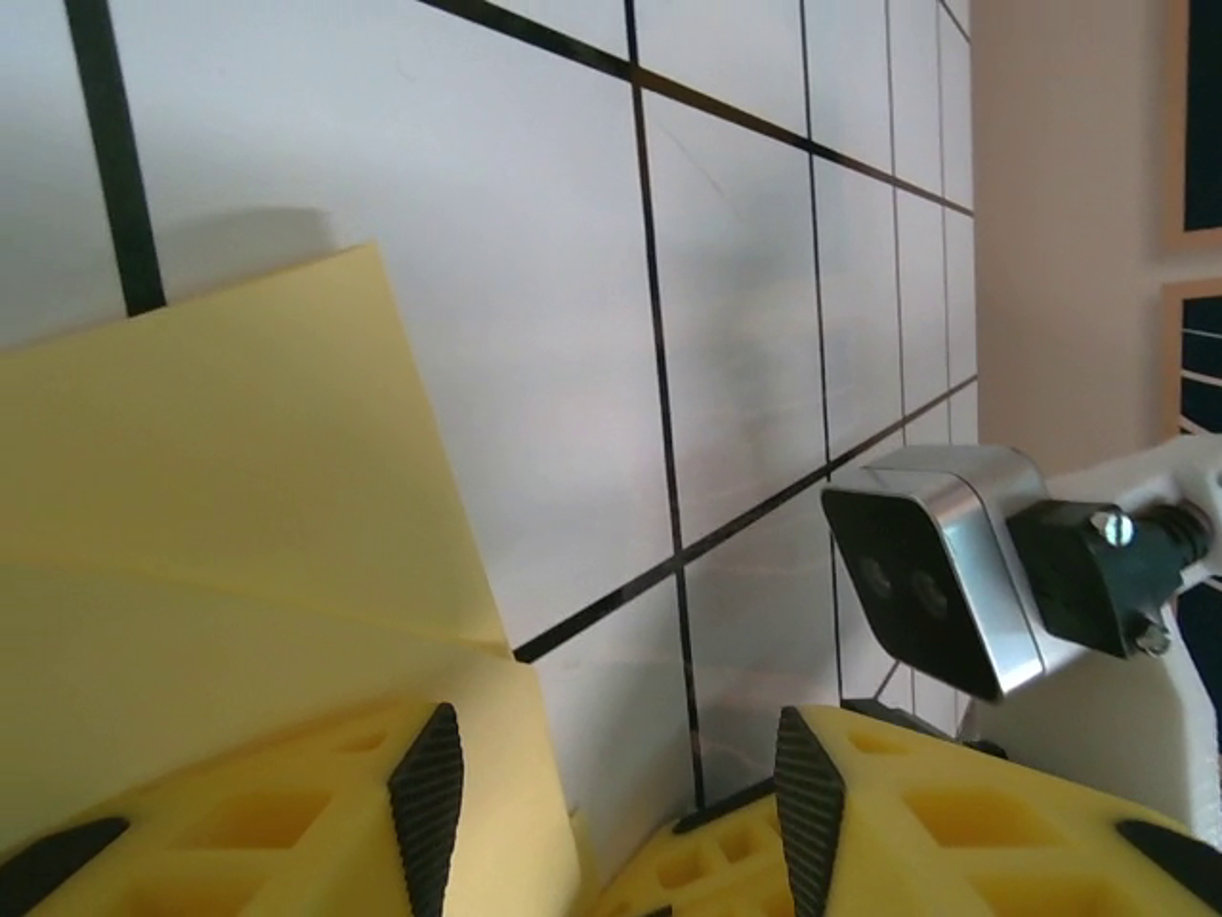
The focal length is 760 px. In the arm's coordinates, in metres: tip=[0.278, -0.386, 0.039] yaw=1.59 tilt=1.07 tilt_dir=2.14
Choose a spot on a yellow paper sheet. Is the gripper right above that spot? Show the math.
Yellow paper sheet: at (239, 440)
Going straight down, the gripper lands at: (456, 701)
Error right in the image ~ -0.033 m
Error up in the image ~ 0.037 m
Image right, in the arm's axes = (cos(yaw), sin(yaw)) = (cos(1.59), sin(1.59)) = (-0.019, 1.000)
Image up, in the arm's axes = (-sin(yaw), cos(yaw)) = (-1.000, -0.019)
Move = error right * image right + error up * image up = -0.033 * (-0.019, 1.000) + 0.037 * (-1.000, -0.019) = (-0.036, -0.034) m
New position = tip + move = (0.278, -0.386) + (-0.036, -0.034) = (0.242, -0.420) m
Length of the move = sqrt((-0.036)**2 + (-0.034)**2) = 0.050 m
Lined up (within 0.02 m)? 0.050 >= 0.02, so no
